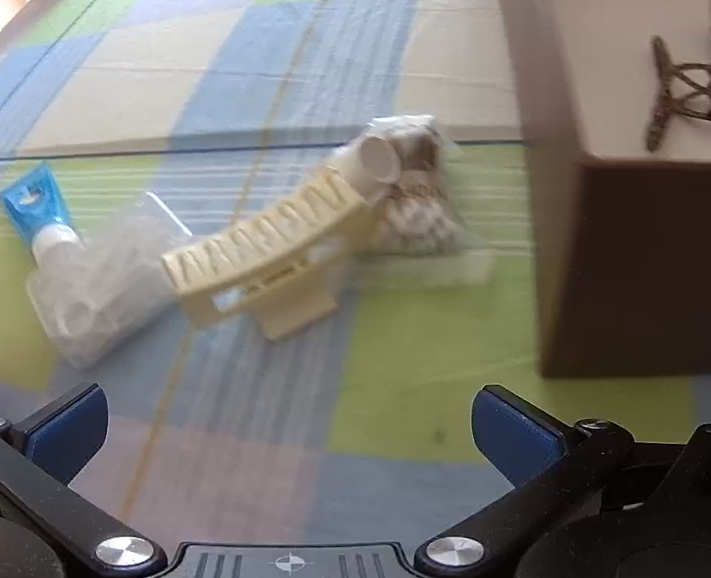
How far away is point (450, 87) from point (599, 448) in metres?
0.28

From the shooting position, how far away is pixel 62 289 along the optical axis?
9.90 inches

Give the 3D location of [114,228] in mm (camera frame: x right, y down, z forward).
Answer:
(-123, -30, 269)

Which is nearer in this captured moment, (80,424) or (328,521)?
(80,424)

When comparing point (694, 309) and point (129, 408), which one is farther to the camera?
point (129, 408)

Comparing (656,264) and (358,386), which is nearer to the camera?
(656,264)

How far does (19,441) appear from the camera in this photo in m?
0.09

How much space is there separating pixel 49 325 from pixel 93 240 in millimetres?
53

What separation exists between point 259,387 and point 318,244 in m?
0.07

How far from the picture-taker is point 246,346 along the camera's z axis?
25.1 cm

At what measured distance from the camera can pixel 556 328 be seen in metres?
0.18

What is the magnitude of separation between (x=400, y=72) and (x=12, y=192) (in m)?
0.29

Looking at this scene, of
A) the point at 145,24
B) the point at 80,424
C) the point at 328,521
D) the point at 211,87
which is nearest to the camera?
the point at 80,424

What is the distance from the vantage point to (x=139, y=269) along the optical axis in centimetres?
25.2

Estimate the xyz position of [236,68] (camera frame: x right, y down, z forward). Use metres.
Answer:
(-0.084, -0.160, 0.380)

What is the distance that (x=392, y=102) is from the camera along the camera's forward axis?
328 mm

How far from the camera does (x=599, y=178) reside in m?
0.12

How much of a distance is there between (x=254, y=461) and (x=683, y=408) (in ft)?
0.57

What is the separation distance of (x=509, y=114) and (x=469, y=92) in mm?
31

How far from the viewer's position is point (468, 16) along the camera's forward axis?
369 millimetres

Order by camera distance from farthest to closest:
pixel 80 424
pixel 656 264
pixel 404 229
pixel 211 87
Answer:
pixel 211 87, pixel 404 229, pixel 656 264, pixel 80 424

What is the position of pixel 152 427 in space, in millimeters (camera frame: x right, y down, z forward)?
(-88, 62, 232)

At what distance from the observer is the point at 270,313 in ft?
0.81
